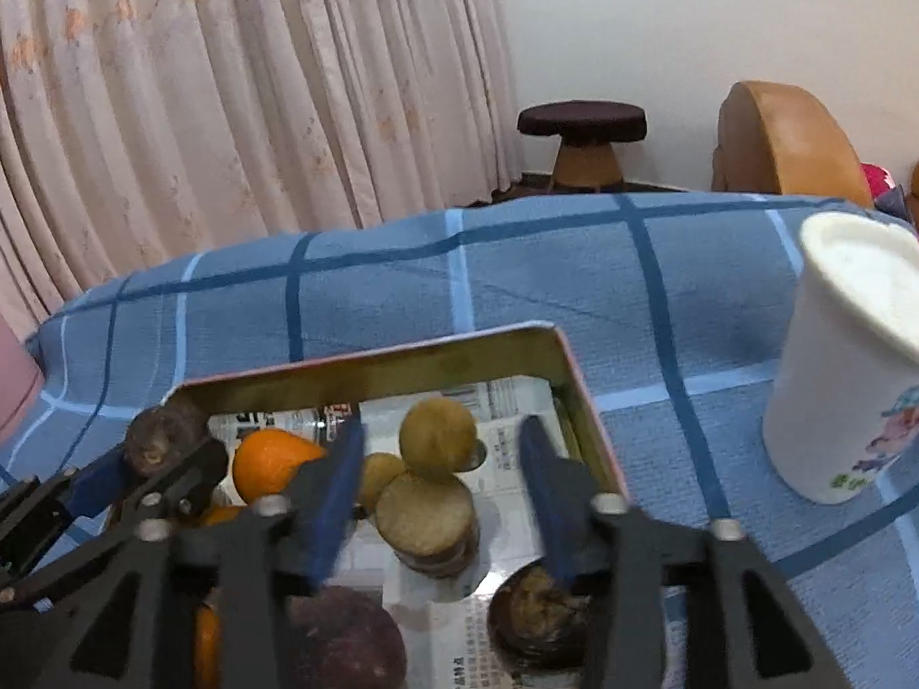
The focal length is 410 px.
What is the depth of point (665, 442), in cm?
15.8
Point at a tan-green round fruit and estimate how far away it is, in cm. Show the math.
Position in the image: (439, 442)
Opposite edges: (399, 449), (476, 427)
Size in pixels = √((476 − 399)² + (449 − 427)²) = 80 px
Physical size ≈ 2.3 cm
Distance from the camera = focal length × physical size / size in pixels = 410 × 2.3 / 80 = 11.8 cm
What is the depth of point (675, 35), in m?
1.44
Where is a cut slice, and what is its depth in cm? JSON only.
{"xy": [425, 519], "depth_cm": 12.4}
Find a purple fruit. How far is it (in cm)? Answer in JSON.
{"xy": [341, 655], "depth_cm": 7.9}
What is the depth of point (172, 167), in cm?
90.0
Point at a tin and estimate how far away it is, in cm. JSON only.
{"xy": [384, 366], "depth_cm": 18.6}
